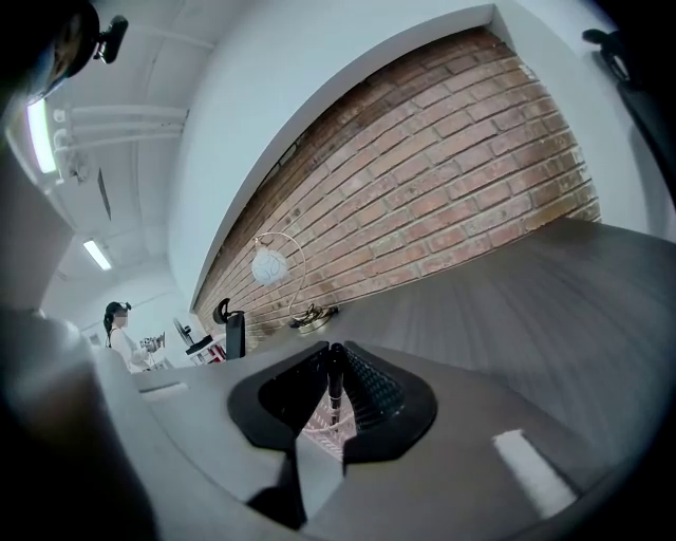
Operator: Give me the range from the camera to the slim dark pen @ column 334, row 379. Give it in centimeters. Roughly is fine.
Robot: 10 cm
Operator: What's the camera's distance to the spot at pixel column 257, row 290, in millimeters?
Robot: 1023 mm
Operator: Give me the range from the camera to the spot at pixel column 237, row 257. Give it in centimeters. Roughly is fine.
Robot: 104 cm
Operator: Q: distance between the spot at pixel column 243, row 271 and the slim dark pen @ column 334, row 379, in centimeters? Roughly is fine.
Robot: 117 cm
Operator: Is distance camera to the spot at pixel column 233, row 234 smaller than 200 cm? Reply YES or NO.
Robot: YES
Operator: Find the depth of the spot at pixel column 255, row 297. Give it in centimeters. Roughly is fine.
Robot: 107 cm
